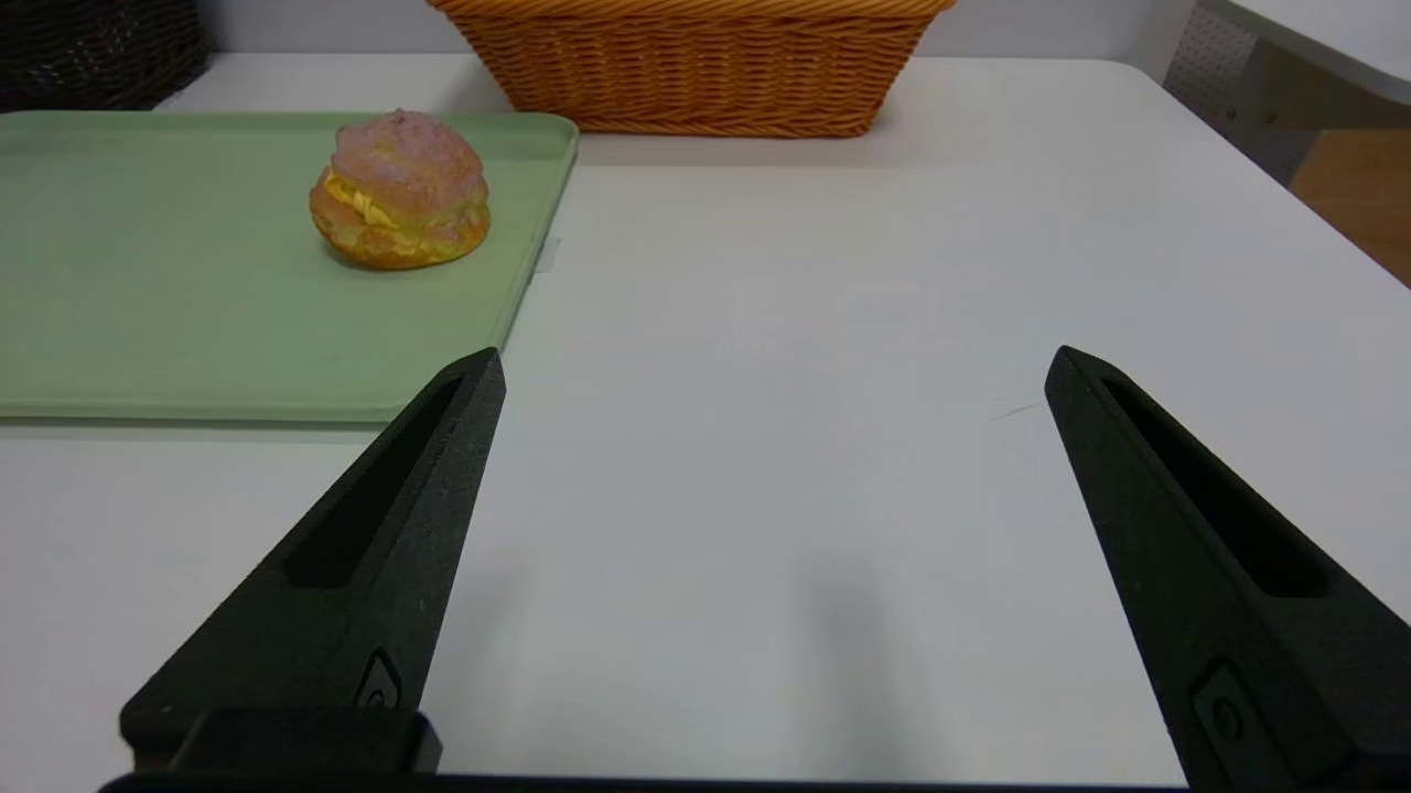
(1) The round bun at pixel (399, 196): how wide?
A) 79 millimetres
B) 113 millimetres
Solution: A)
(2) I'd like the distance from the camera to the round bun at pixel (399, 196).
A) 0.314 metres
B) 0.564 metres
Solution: A)
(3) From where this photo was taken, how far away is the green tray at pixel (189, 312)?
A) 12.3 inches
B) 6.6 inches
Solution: A)
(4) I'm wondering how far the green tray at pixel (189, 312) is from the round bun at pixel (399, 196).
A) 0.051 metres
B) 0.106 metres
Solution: B)
